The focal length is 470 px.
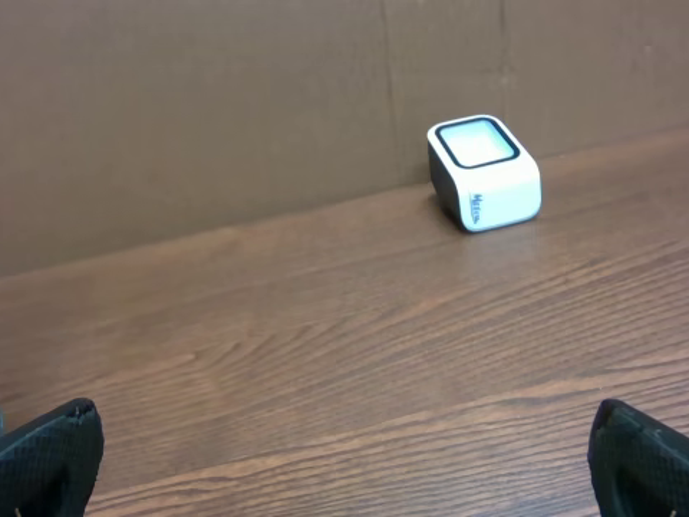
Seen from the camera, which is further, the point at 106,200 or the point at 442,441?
the point at 106,200

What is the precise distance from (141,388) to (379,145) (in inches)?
15.79

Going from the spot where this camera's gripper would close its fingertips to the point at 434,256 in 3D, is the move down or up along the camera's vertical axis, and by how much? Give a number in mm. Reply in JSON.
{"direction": "up", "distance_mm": 36}

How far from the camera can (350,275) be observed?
46.2cm

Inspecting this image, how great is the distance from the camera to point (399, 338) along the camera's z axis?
1.212 feet

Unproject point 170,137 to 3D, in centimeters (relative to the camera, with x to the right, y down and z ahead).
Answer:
(-21.1, -14.7, 56.1)

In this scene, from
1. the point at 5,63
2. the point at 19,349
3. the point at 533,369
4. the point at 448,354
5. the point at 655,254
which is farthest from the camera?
the point at 5,63

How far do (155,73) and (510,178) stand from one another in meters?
0.408

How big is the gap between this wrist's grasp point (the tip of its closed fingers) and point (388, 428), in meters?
0.216

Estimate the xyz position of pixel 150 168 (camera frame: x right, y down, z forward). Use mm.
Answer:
(-241, -111, 574)

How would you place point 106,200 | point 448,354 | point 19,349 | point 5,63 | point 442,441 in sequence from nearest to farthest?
point 442,441
point 448,354
point 19,349
point 5,63
point 106,200

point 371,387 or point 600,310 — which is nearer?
point 371,387

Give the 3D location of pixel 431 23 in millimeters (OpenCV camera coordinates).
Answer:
(102, -275, 546)

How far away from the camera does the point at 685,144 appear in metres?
0.603

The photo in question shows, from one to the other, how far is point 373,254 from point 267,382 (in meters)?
0.192

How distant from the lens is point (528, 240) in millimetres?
466

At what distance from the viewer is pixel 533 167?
0.477m

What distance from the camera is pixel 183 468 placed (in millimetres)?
294

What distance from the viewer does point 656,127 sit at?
2.119ft

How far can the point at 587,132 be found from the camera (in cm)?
63.6

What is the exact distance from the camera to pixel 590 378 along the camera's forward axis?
12.01 inches

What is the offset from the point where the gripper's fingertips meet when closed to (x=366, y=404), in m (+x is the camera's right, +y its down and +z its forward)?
(0.017, 0.065, 0.221)

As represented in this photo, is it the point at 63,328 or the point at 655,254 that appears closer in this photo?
the point at 655,254

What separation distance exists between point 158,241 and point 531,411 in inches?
19.64

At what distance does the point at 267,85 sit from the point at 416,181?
0.229 metres

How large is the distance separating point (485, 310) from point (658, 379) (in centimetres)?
12.5

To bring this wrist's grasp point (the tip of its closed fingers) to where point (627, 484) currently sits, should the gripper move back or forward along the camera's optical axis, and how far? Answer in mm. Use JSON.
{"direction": "back", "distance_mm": 19}
